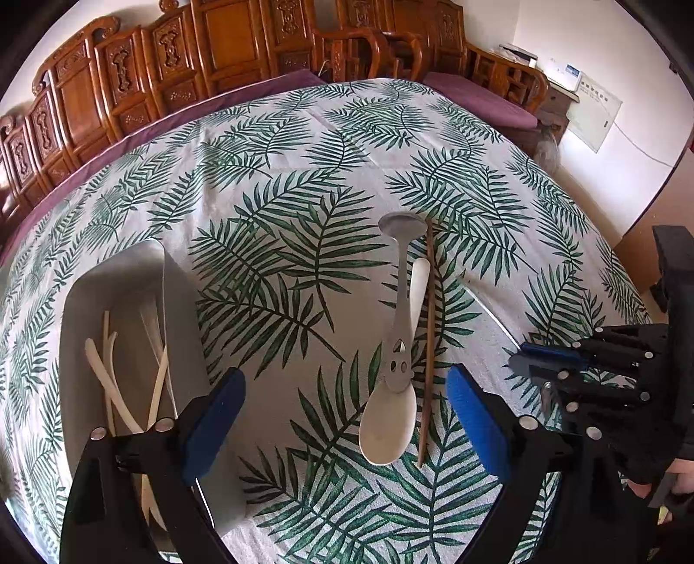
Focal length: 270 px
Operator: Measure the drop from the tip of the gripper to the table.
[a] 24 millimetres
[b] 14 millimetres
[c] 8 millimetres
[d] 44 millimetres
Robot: d
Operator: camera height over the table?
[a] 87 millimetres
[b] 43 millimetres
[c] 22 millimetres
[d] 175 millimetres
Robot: d
